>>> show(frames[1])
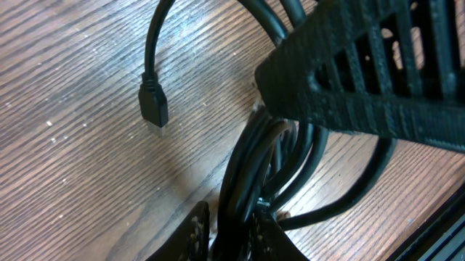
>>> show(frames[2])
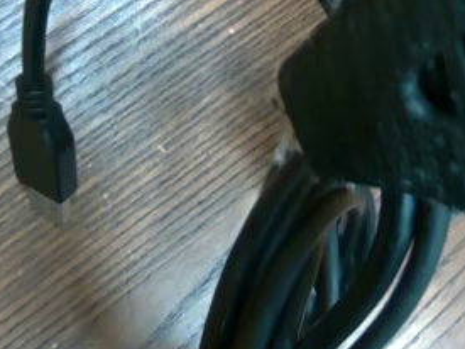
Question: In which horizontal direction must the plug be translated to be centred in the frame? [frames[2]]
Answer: right

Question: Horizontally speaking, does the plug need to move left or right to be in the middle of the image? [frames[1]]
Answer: right

